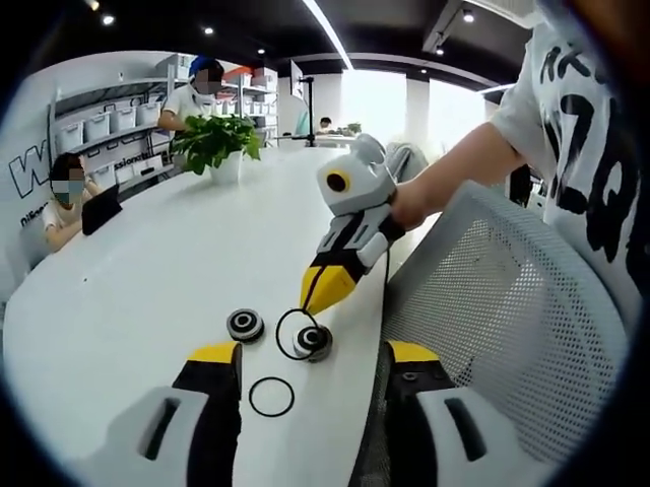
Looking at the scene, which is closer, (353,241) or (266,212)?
(353,241)

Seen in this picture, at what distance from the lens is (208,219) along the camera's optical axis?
49.5 centimetres

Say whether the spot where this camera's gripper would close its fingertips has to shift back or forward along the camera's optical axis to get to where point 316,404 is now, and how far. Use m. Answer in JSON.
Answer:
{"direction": "forward", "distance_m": 0.046}

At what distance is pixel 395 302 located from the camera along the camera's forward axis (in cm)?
27.9

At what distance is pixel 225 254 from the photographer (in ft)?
1.20

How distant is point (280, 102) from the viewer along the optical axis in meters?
4.47

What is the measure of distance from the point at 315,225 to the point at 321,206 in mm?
113

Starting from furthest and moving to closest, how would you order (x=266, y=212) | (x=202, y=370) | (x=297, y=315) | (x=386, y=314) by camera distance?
(x=266, y=212)
(x=386, y=314)
(x=297, y=315)
(x=202, y=370)

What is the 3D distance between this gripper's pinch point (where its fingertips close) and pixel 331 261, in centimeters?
9.9

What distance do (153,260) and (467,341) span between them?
514 millimetres

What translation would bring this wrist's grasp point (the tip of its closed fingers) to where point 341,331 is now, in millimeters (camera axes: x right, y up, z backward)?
(19, -39, -121)

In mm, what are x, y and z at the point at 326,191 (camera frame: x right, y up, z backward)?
(5, 64, -239)

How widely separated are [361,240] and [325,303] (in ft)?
0.22

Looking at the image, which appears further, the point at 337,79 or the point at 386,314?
the point at 337,79

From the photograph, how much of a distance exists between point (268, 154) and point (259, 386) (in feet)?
4.97

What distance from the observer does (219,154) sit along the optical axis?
660 millimetres

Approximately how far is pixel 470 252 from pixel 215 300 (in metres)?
0.32

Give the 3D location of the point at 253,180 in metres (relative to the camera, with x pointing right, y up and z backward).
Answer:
(-0.276, 0.270, -0.800)

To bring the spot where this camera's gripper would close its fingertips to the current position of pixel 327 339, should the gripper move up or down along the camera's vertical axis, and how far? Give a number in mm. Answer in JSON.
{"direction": "down", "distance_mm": 35}

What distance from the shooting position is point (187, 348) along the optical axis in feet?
0.65

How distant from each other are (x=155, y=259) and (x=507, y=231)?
1.807ft

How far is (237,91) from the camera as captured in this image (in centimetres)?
280.7

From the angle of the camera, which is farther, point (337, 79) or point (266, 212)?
point (337, 79)

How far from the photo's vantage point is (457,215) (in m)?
0.22

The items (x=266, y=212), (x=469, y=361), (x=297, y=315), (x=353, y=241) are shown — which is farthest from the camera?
(x=266, y=212)

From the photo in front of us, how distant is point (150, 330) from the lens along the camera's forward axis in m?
0.21

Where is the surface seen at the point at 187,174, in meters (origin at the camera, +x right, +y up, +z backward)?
(-0.812, 0.444, -1.056)
